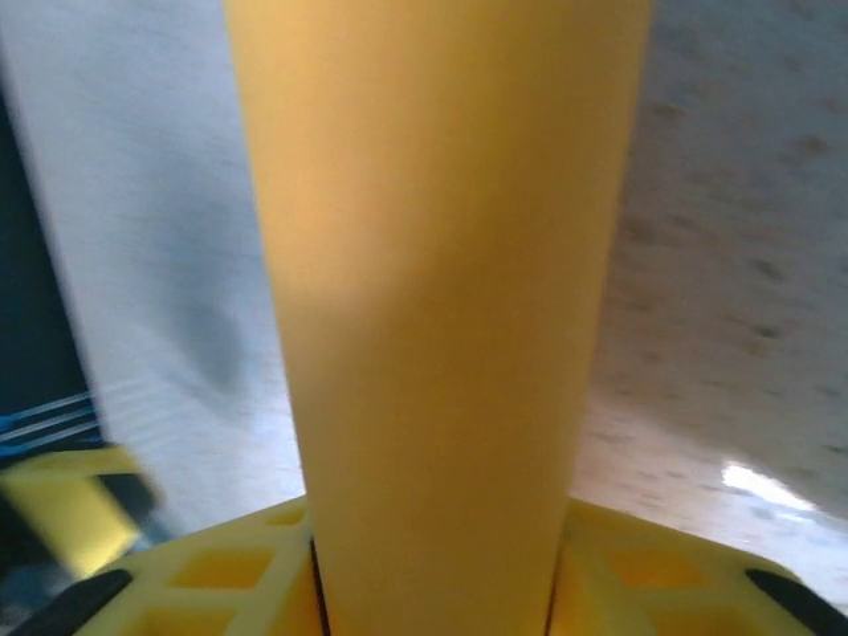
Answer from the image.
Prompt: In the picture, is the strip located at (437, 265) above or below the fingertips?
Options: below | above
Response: above

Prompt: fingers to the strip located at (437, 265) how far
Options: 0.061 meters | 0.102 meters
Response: 0.061 meters

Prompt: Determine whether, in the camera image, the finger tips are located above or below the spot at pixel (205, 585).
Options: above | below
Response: above

